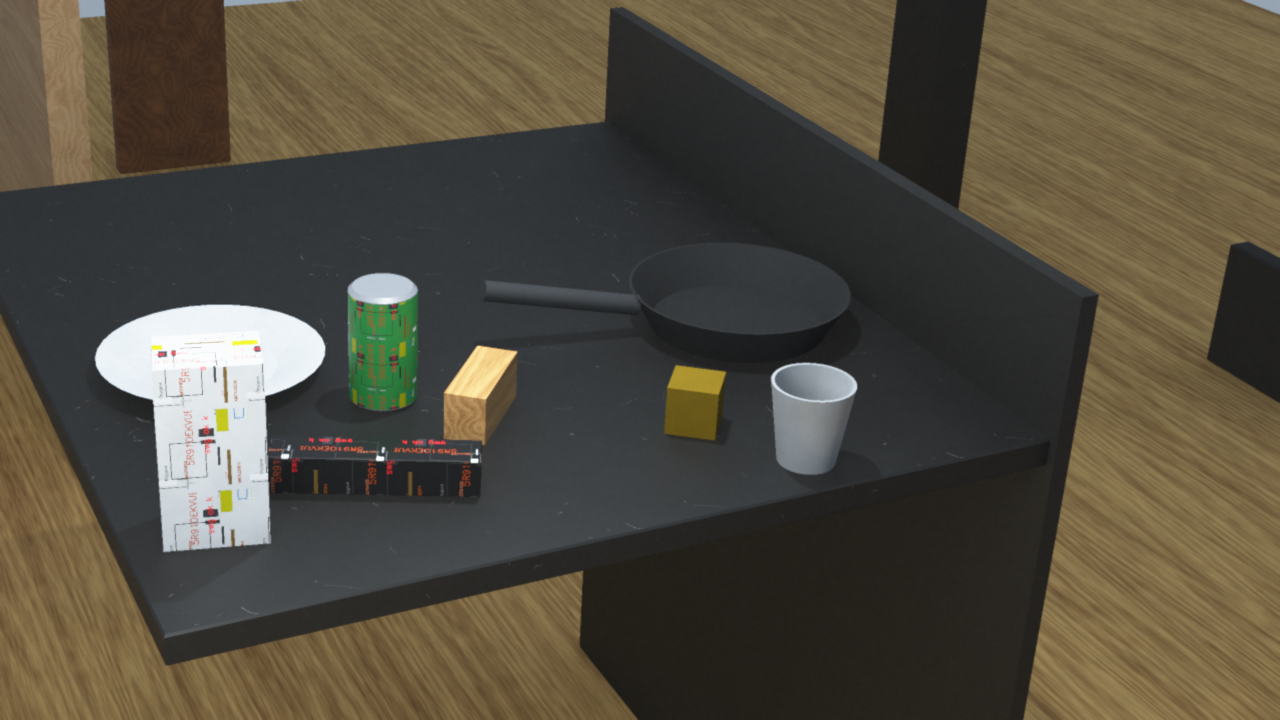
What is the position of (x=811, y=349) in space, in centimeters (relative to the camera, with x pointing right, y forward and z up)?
(18.2, 201.0, 1.1)

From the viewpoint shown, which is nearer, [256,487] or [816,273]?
[256,487]

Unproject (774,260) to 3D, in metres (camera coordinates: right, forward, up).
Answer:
(0.152, 2.136, 0.112)

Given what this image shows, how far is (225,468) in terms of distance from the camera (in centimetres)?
156.9

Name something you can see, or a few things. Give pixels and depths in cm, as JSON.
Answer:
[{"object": "block", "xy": [695, 402], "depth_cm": 180.6}, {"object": "box", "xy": [211, 440], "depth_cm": 155.5}]

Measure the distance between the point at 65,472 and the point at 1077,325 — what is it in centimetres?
221.5

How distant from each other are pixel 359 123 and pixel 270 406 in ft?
11.381

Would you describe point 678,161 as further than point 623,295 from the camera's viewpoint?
Yes

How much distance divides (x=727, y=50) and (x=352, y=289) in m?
4.344

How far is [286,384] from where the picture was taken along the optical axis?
183.7cm

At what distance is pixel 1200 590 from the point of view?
3.291 meters

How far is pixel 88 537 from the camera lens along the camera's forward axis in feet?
10.662

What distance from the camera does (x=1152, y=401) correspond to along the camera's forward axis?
3939 millimetres

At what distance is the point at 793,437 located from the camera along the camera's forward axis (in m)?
1.751

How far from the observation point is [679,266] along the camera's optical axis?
2123 millimetres

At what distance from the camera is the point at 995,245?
188.8 centimetres

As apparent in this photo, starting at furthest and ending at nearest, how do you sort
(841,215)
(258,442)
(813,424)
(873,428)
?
(841,215) > (873,428) > (813,424) > (258,442)

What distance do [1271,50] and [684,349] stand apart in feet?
16.182
